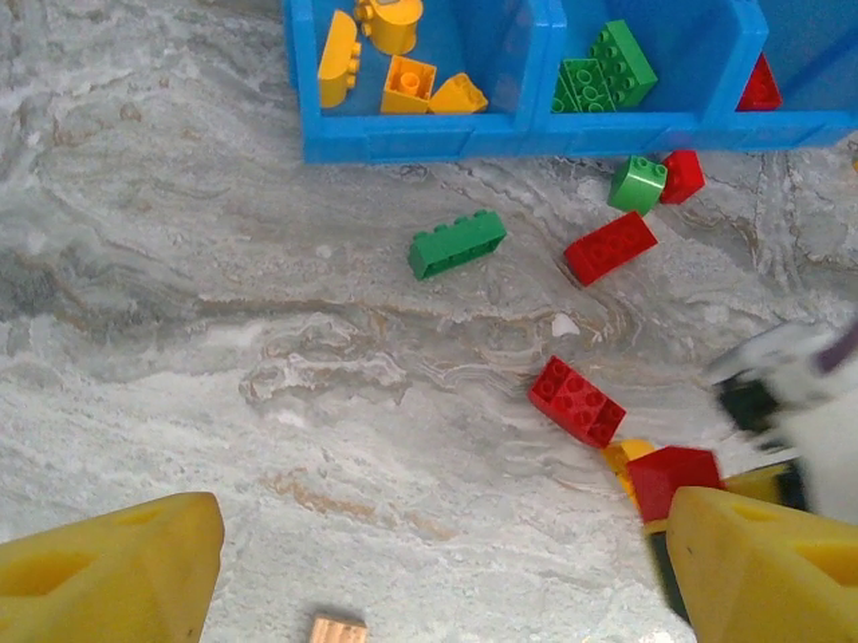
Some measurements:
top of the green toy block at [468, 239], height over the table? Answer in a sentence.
The top of the green toy block at [468, 239] is 3.2 cm above the table.

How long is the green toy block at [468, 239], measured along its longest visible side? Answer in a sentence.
The longest measurement of the green toy block at [468, 239] is around 6.8 cm.

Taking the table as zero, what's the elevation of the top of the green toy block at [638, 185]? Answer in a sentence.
Measured up from the table, the highest point of the green toy block at [638, 185] is at 3.2 cm.

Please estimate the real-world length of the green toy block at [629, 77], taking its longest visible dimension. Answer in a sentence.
The span of the green toy block at [629, 77] along its longest direction is 6.6 cm.

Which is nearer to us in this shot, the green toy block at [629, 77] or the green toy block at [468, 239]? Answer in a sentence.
Of the two, the green toy block at [629, 77] and the green toy block at [468, 239], the one nearest the camera is the green toy block at [468, 239].

